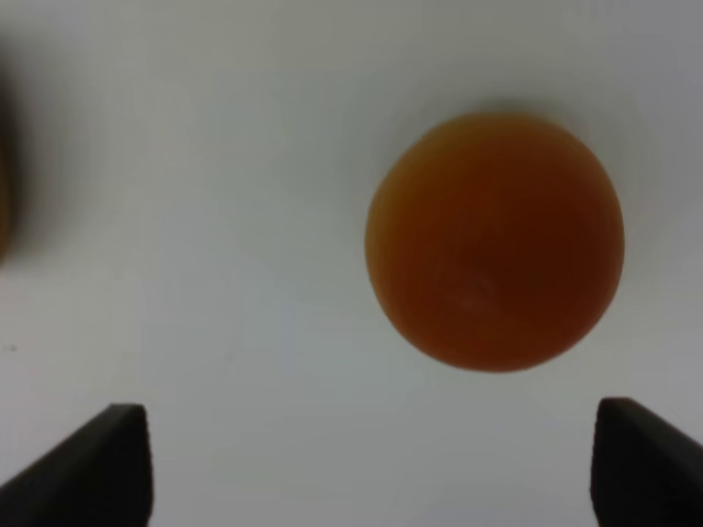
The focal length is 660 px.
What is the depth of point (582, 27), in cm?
18.6
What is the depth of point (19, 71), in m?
0.203
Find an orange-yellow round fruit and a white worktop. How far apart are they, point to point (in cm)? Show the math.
Orange-yellow round fruit: at (493, 240), depth ≈ 16.3 cm
White worktop: at (220, 132), depth ≈ 20.4 cm
Gap in the image plane ≈ 8.3 cm
Depth gap = 20.4 − 16.3 = 4.1 cm
Total distance = √(gap in the image plane² + depth gap²) = √(8.3² + 4.1²) = 9.3 cm
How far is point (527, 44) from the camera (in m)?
0.189
